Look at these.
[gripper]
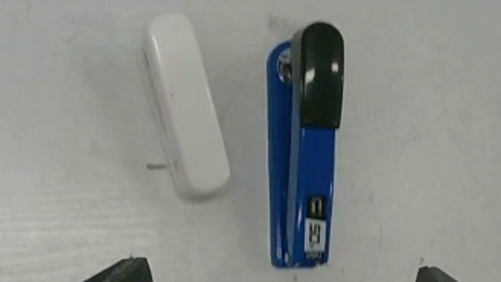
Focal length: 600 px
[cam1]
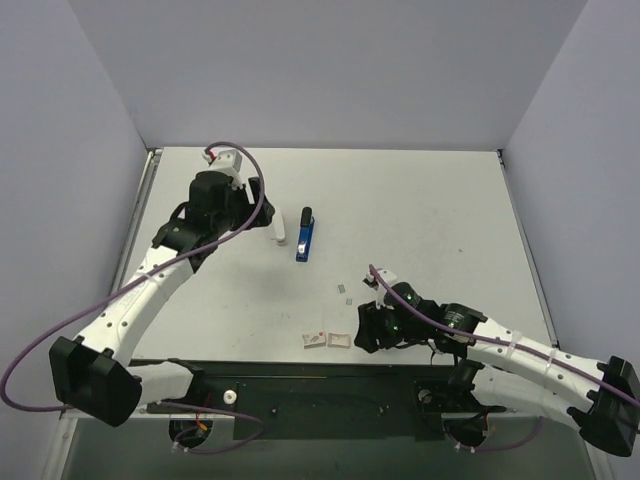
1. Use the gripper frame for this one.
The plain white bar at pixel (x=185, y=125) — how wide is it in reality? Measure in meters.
0.036 m.
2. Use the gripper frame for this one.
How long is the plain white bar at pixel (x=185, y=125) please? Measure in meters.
0.104 m.
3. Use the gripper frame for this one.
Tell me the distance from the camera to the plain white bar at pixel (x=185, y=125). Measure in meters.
0.334 m.
